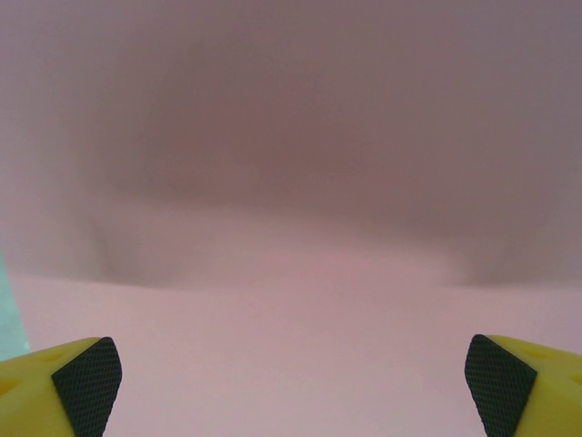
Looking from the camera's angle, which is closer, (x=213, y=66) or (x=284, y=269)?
(x=213, y=66)

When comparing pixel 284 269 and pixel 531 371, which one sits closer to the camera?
pixel 531 371

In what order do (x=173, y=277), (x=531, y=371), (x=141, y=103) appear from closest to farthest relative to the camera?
(x=531, y=371)
(x=141, y=103)
(x=173, y=277)

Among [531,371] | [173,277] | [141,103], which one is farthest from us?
[173,277]

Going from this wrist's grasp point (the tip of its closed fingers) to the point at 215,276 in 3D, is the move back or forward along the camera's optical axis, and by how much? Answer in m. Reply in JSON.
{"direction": "forward", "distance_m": 0.018}

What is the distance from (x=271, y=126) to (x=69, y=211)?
64mm

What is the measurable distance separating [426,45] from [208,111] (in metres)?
0.055

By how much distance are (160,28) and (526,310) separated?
0.438 ft

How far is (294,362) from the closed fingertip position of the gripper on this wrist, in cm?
3.5

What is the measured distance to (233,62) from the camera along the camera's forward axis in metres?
0.086

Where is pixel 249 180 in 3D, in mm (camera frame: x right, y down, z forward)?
(-10, -11, 98)

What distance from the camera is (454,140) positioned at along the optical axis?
93 mm

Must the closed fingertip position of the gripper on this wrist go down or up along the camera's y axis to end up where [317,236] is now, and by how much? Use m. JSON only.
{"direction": "up", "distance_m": 0.030}

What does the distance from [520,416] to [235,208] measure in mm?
81

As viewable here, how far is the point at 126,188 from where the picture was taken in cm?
10.0

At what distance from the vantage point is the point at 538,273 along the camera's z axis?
108 mm

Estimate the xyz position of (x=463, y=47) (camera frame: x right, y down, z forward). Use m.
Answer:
(0.042, -0.041, 0.084)

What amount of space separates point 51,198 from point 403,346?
11.9 centimetres

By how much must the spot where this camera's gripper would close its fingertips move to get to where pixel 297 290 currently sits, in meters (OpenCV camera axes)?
(0.002, -0.013, 0.020)

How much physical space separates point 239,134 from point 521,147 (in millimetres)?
74

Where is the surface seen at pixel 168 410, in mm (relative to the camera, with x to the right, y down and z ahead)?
(-45, 73, 136)

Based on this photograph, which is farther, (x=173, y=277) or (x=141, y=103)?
(x=173, y=277)

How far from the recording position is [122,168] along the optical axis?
0.098 meters

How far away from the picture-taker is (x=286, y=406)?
0.133 m

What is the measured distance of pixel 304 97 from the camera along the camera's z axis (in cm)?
8.9

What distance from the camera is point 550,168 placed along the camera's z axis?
0.312 feet

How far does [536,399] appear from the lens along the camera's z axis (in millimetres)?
68
